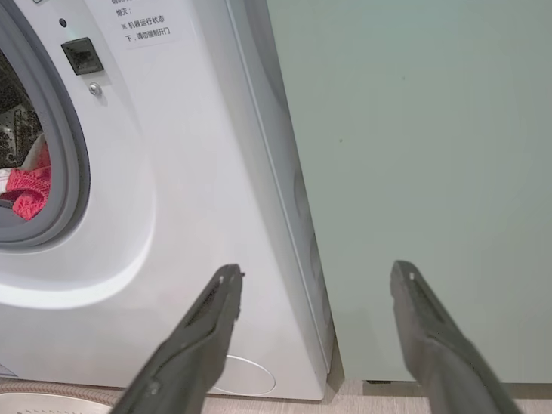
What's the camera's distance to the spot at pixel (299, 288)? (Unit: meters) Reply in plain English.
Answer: I'd say 0.370 meters.
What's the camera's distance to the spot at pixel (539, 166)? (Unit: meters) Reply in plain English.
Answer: I'd say 0.233 meters.
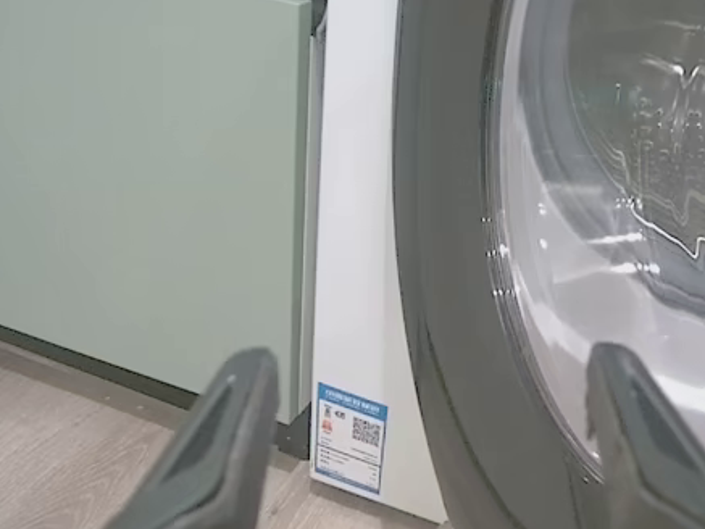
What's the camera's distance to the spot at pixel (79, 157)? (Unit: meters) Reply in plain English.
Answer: I'd say 0.706 meters.
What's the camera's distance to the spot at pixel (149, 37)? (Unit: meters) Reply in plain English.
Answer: I'd say 0.612 meters.
